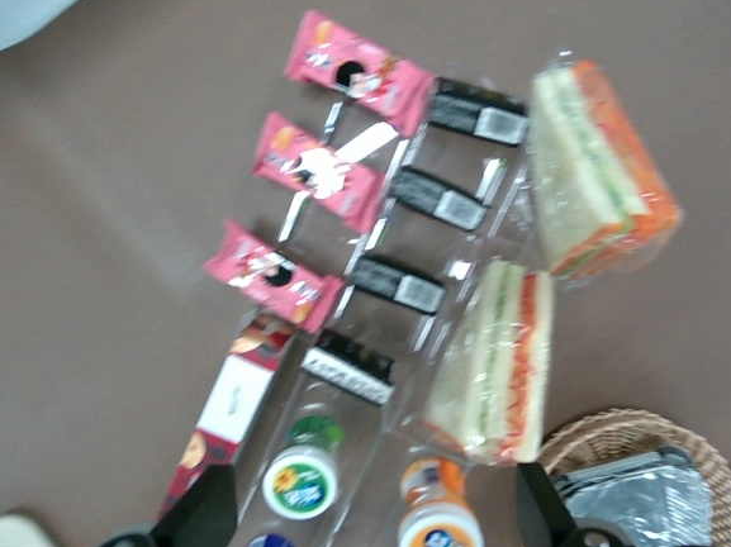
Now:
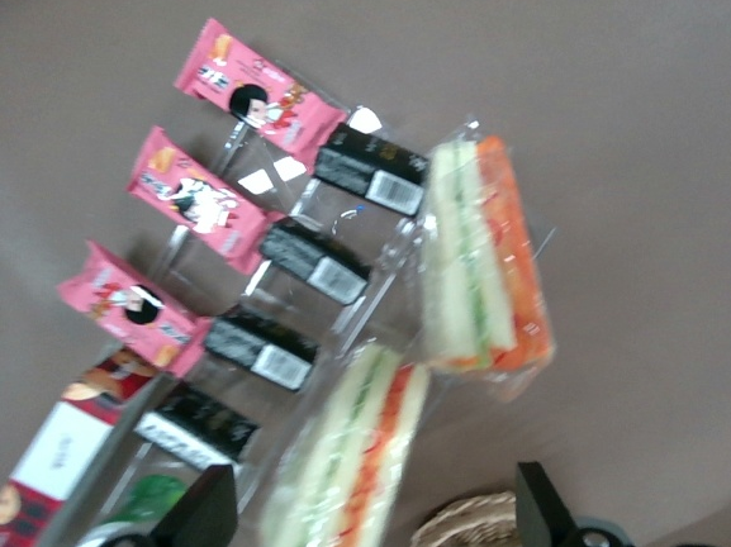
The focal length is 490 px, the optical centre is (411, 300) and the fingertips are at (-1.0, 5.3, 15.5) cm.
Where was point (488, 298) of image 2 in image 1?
[617, 180]
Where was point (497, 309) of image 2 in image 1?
[627, 187]
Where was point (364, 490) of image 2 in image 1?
[522, 371]
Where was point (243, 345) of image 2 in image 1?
[385, 278]
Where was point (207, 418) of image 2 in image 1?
[356, 351]
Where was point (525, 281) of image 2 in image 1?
[643, 166]
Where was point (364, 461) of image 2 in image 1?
[516, 350]
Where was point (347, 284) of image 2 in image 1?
[469, 212]
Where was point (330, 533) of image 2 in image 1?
[503, 405]
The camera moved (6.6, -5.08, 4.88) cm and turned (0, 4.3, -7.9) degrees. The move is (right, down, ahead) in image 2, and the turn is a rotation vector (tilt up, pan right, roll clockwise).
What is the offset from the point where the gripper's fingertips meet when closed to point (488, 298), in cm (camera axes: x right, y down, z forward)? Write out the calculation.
Match in image 1: (617, 180)
Lens distortion: small
With the camera's turn undone = (617, 180) rotated by (0, -4.3, 7.9) degrees = (589, 210)
Parallax in x = 589 - 488 = 101 px
Pixels from centre = 589 - 411 = 178 px
Depth = (focal length * move right - pixels from centre * move ahead) / parallax = (490 * 6.6 - 178 * 4.88) / 101 = (3234 - 868.64) / 101 = 2365.36 / 101 = 23.4 cm
Right of the camera = (x - centre x) * depth / focal length = (488 - 411) * 23.4 / 490 = 3.7 cm
Down from the camera = (y - centre y) * depth / focal length = (298 - 300) * 23.4 / 490 = -0.1 cm
Offset = (right, down, depth) - fingertips = (3.7, -0.1, 23.4) - (-1.0, 5.3, 15.5) = (4.7, -5.4, 7.9) cm
Between the fingers? no
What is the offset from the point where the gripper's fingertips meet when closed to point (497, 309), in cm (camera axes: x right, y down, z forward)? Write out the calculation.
Match in image 1: (627, 187)
Lens distortion: small
With the camera's turn undone = (627, 187) rotated by (0, -4.3, 7.9) degrees = (597, 218)
Parallax in x = 597 - 497 = 100 px
Pixels from centre = 597 - 411 = 186 px
Depth = (focal length * move right - pixels from centre * move ahead) / parallax = (490 * 6.6 - 186 * 4.88) / 100 = (3234 - 907.68) / 100 = 2326.32 / 100 = 23.3 cm
Right of the camera = (x - centre x) * depth / focal length = (497 - 411) * 23.3 / 490 = 4.1 cm
Down from the camera = (y - centre y) * depth / focal length = (309 - 300) * 23.3 / 490 = 0.4 cm
Offset = (right, down, depth) - fingertips = (4.1, 0.4, 23.3) - (-1.0, 5.3, 15.5) = (5.1, -4.9, 7.8) cm
Between the fingers? no
